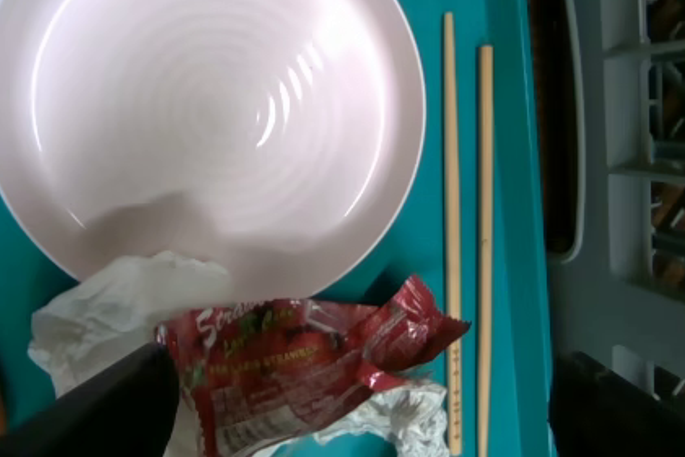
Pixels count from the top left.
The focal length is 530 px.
Q1. fingertips—the white tissue seen at (98,321) distance? Roughly is fine.
A1. About 7 inches.

Q2. Figure out the distance from the fingertips to the shiny red snack wrapper. Roughly is fine.
A2. About 6 inches.

